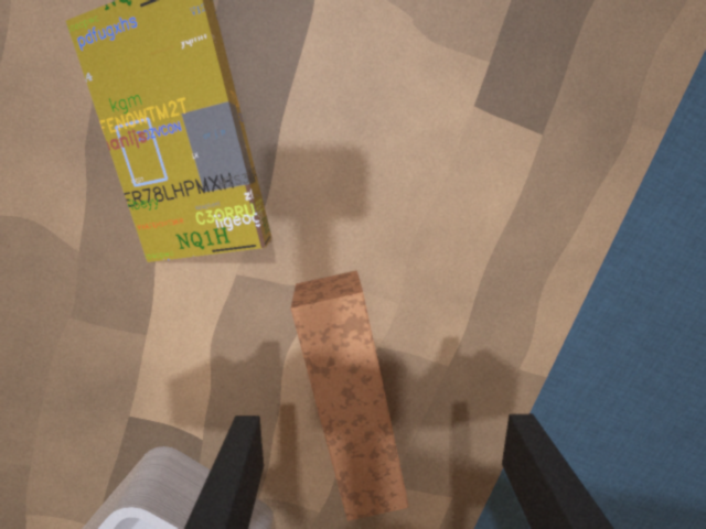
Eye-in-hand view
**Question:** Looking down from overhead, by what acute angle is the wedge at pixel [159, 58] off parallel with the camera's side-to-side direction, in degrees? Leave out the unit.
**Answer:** 79

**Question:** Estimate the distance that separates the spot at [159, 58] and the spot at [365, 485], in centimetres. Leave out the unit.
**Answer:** 17

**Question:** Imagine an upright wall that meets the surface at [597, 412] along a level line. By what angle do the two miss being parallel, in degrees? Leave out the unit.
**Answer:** 90

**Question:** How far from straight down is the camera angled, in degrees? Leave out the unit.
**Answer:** 16

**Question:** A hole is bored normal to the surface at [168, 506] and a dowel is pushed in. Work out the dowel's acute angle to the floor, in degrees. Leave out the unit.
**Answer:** 0

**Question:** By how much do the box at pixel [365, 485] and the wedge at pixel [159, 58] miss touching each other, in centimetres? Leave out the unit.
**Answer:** 2

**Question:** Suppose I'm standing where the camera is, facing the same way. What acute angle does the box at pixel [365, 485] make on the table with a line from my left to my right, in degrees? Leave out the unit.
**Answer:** 78

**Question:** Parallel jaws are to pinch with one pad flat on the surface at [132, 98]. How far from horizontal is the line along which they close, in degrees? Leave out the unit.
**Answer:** 69

